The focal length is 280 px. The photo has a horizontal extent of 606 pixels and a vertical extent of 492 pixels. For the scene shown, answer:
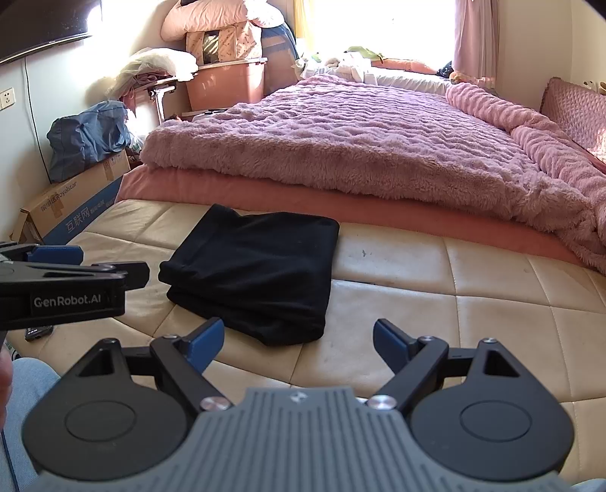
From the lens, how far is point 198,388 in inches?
2.42

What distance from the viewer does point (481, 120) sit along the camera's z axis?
118.7 centimetres

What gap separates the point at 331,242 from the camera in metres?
0.40

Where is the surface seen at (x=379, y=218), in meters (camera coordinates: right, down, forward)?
(0.158, -0.066, 0.527)

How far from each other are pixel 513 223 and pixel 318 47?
7.296 ft

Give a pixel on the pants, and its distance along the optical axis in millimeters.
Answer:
(257, 265), 359 millimeters

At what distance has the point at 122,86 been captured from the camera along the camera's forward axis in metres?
1.13

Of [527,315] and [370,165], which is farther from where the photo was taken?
[370,165]

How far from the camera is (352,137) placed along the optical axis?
0.57 meters

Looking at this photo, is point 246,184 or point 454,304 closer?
point 454,304

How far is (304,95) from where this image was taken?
1369mm

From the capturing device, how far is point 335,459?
0.04 meters

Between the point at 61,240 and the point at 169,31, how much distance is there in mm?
1502

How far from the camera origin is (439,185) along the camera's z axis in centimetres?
51.1

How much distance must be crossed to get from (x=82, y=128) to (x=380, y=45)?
2317 mm

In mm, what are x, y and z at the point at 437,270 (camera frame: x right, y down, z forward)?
(223, 28, 413)

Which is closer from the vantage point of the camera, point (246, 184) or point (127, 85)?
point (246, 184)

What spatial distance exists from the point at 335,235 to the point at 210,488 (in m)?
0.39
